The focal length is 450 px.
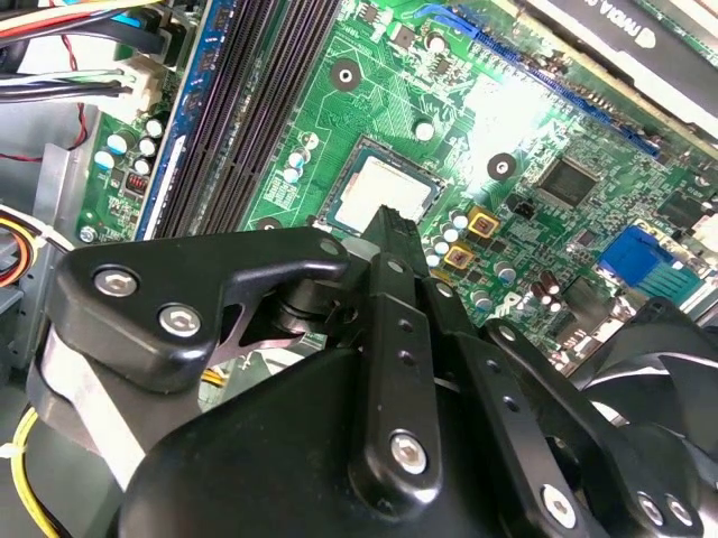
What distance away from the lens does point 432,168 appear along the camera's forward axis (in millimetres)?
190

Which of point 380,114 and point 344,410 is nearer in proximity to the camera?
point 344,410

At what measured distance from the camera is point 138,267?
0.08 metres

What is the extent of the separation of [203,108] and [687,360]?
19.6 cm

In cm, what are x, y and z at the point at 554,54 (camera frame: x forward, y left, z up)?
(11.0, -4.9, 5.3)

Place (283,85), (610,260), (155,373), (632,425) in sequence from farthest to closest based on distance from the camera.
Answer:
(610,260)
(283,85)
(632,425)
(155,373)

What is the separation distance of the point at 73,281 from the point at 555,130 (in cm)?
17.8

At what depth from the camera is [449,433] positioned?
80 mm

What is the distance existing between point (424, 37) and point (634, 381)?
0.501 ft

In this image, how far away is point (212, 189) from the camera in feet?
0.63

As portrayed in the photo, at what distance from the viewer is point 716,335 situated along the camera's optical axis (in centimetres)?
14.7

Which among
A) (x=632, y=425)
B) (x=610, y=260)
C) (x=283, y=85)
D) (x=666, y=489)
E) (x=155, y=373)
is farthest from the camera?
(x=610, y=260)

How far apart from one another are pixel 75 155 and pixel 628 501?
0.23 meters

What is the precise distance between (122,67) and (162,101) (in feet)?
0.07

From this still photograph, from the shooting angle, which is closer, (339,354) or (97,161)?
(339,354)

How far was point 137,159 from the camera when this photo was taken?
7.00 inches

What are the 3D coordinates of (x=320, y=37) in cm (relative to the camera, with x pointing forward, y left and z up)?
(16.2, 1.4, 8.4)

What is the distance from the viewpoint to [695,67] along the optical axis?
104 millimetres

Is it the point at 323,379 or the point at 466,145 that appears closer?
the point at 323,379

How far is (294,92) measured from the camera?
0.569 feet

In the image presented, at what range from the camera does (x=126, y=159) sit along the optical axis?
18.7 centimetres

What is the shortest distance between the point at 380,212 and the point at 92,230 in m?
0.14

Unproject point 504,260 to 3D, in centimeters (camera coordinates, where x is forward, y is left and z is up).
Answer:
(21.1, -7.0, 0.3)
